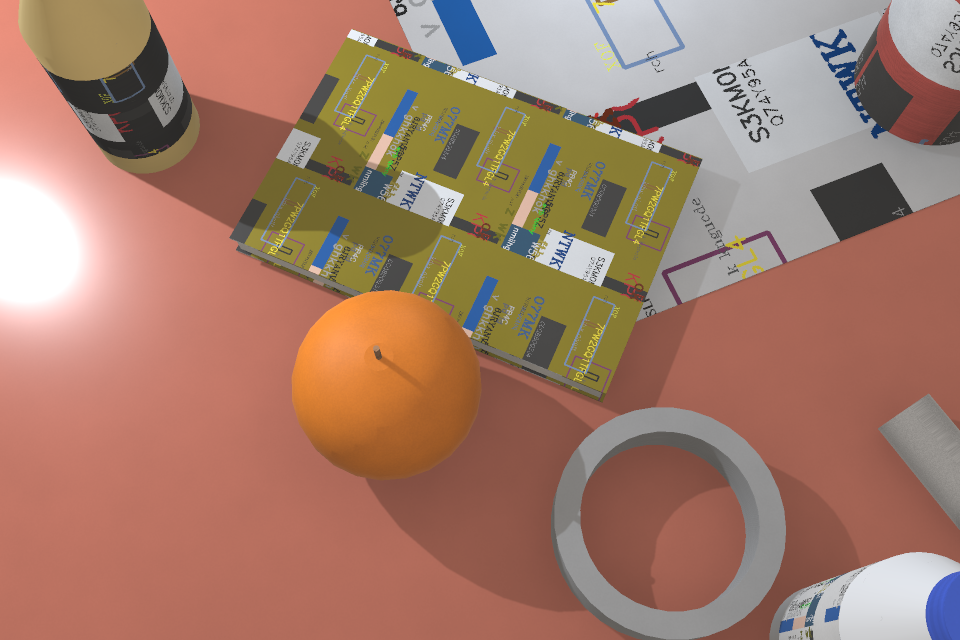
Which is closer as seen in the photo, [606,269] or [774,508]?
[774,508]

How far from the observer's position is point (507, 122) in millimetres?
503

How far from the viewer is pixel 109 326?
481 mm

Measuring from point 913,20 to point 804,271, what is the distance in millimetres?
124

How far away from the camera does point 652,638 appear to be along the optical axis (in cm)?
41.4

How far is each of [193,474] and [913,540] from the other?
1.065ft

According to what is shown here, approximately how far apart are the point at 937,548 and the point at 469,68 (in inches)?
12.87

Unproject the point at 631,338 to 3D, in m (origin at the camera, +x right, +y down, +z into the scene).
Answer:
(0.073, 0.009, 0.478)

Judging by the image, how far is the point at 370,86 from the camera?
0.511m

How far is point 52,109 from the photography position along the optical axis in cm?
52.5

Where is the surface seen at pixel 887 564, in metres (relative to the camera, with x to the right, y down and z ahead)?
(0.137, 0.082, 0.334)

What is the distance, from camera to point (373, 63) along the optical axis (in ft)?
1.693

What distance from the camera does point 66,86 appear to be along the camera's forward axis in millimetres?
442

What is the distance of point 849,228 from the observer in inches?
19.58

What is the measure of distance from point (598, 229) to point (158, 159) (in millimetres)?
223

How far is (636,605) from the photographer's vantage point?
0.411 m

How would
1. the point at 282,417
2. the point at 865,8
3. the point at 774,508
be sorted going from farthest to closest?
1. the point at 865,8
2. the point at 282,417
3. the point at 774,508

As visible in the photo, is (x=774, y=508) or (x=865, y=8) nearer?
(x=774, y=508)

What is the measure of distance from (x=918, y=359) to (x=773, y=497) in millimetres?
111

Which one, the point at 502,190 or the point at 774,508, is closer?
the point at 774,508

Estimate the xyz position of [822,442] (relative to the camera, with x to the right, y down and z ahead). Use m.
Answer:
(0.158, 0.056, 0.459)

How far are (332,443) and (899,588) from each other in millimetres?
214

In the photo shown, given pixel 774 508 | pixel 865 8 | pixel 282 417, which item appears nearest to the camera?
pixel 774 508
